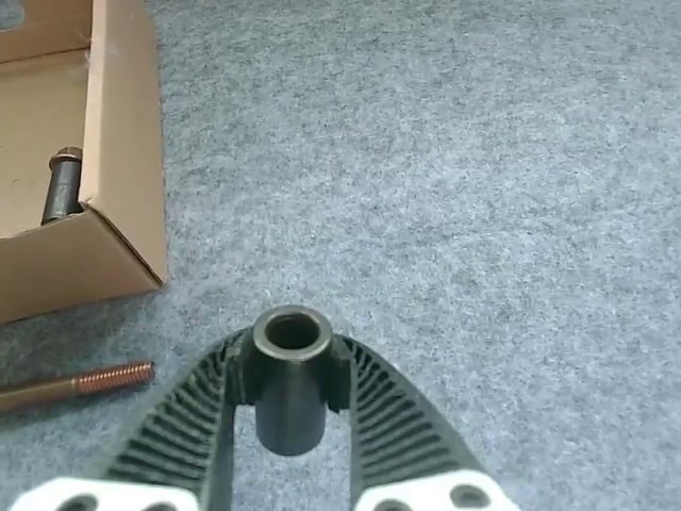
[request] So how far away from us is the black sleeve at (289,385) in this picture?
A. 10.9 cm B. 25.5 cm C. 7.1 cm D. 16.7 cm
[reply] A
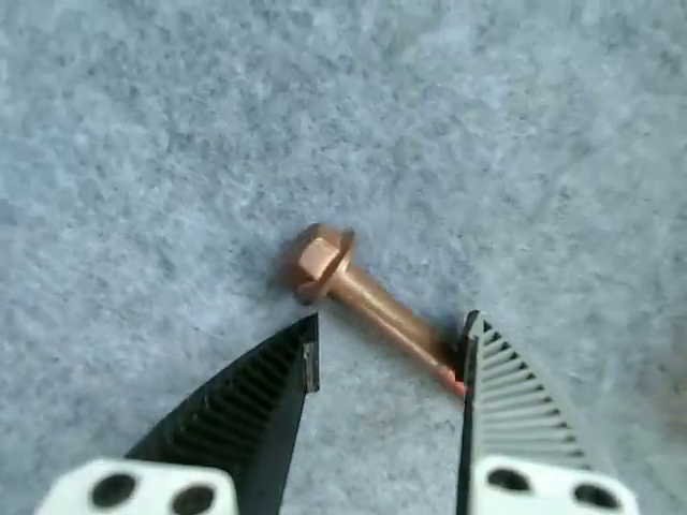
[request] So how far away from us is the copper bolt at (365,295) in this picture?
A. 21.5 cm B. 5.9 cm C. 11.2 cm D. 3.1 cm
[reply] C
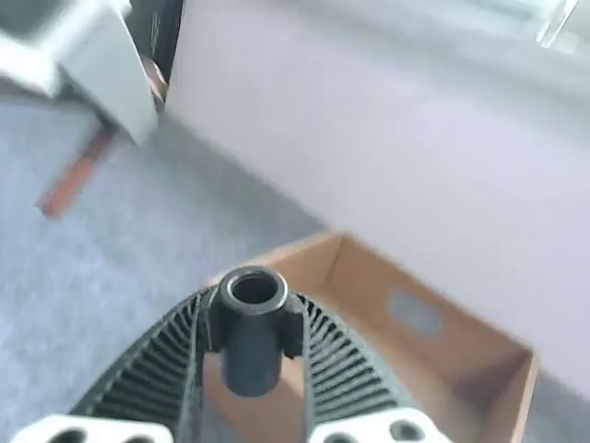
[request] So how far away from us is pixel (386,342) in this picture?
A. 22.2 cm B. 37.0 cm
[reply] B
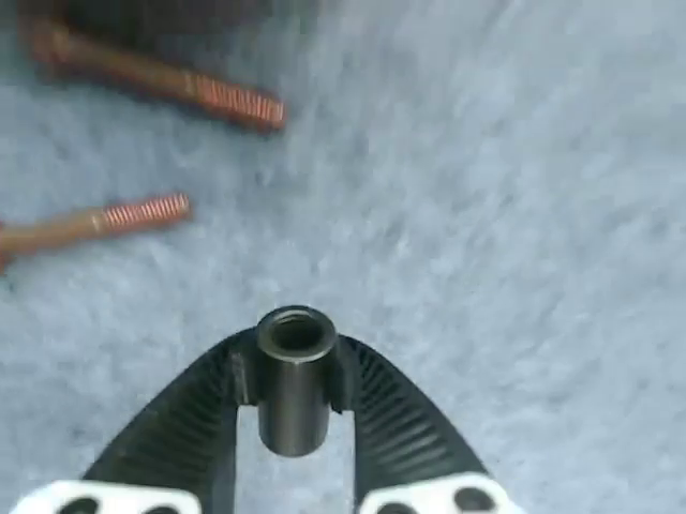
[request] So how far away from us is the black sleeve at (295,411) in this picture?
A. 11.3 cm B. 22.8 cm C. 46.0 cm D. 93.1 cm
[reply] A
